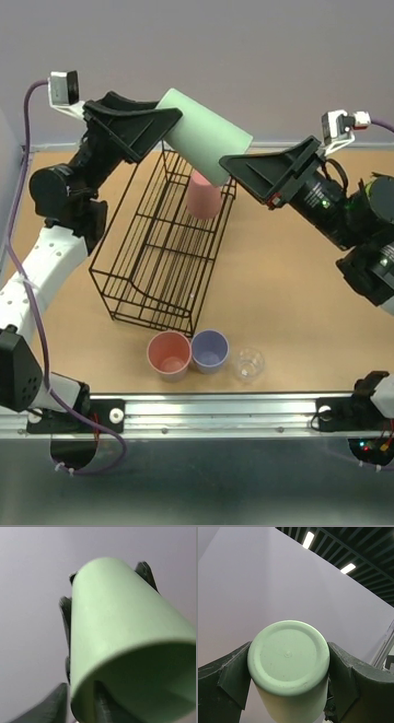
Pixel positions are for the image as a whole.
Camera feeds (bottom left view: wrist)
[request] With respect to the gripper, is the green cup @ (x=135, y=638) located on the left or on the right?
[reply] right
